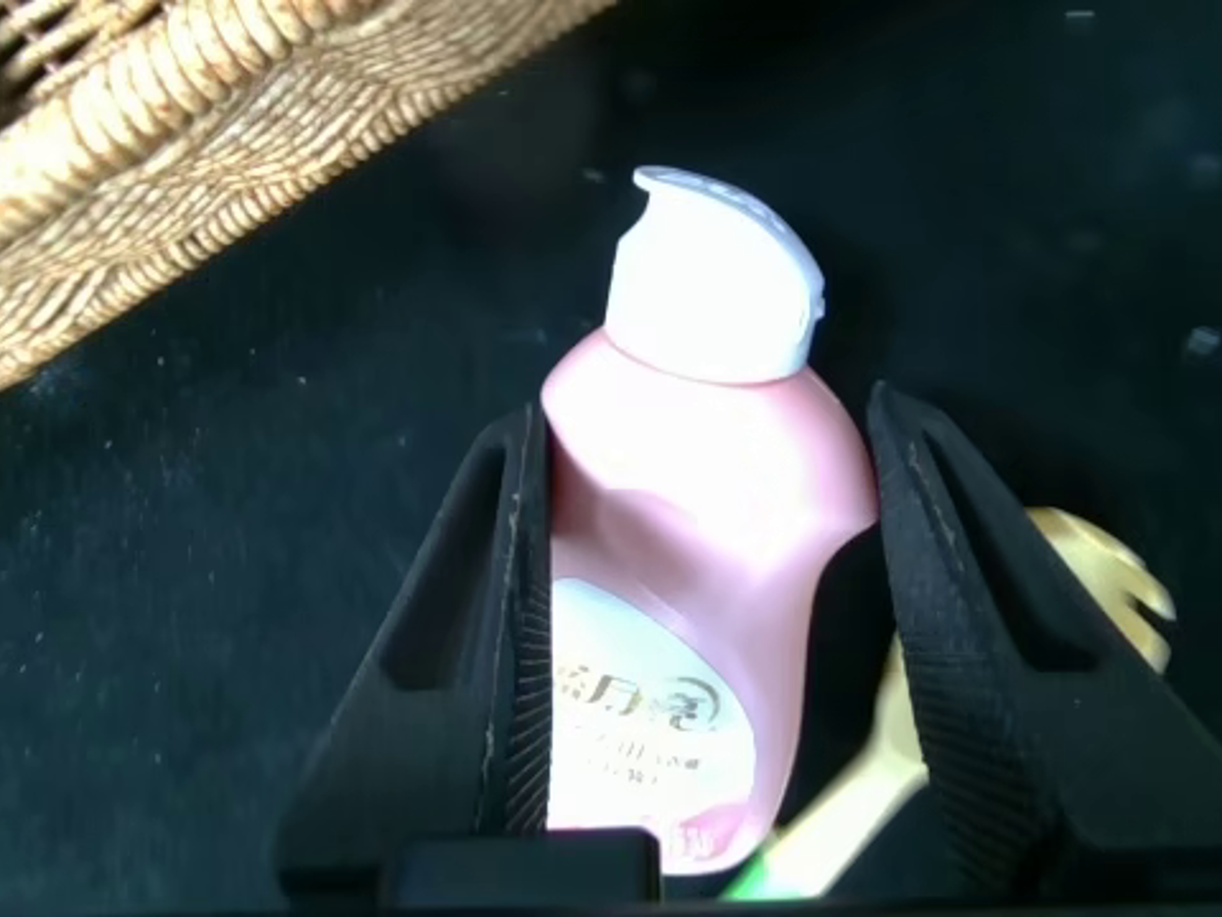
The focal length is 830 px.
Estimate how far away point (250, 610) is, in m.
0.181
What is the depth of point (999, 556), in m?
0.092
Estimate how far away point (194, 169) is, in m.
0.112
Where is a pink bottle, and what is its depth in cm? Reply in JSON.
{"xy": [716, 495], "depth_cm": 11.1}
